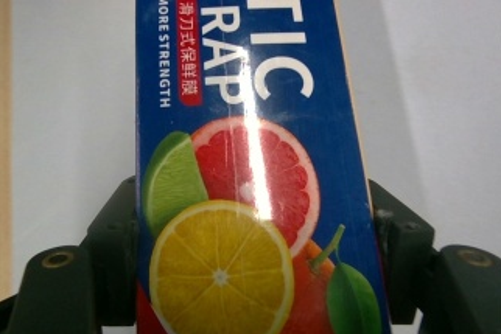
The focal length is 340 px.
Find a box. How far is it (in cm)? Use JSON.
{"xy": [262, 295], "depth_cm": 6.8}
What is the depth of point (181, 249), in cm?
7.1
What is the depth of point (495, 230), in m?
0.147
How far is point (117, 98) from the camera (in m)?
0.174
